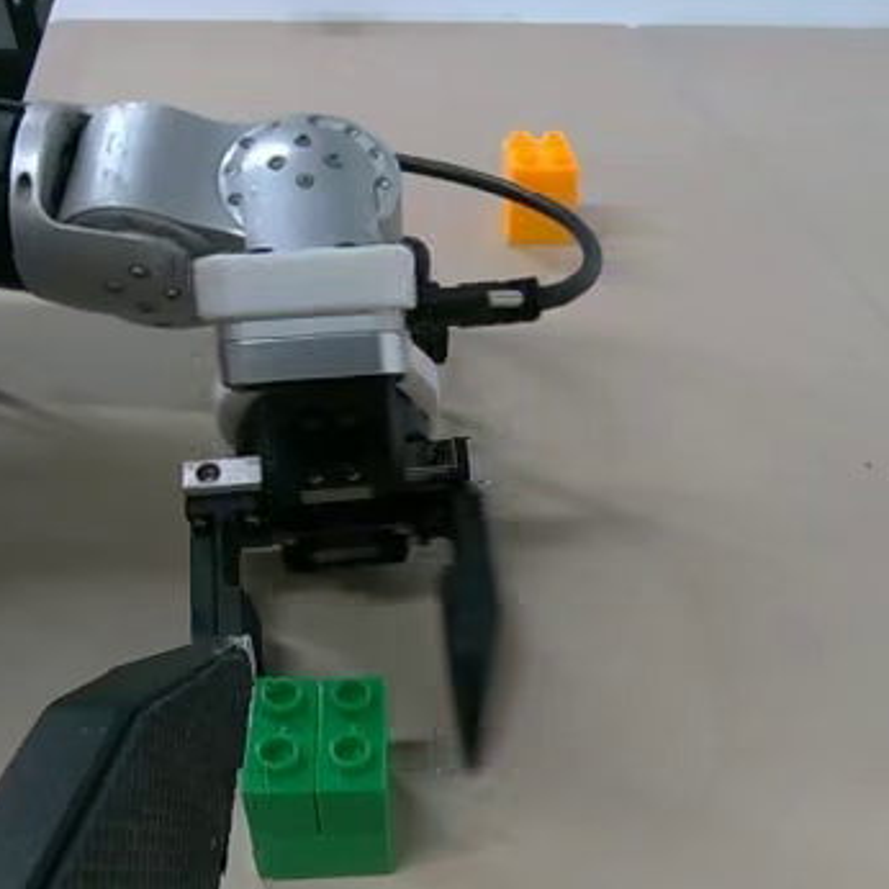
Operator: Starting your eye at the green cube at <350, 779> in the image and moving it to the orange-yellow cube at <538, 165>, does your gaze move right or left?
Robot: Right.
Operator: In standard image pixel coordinates, would the check x(the green cube at <350, 779>) < x(the orange-yellow cube at <538, 165>) pass?
Robot: Yes.
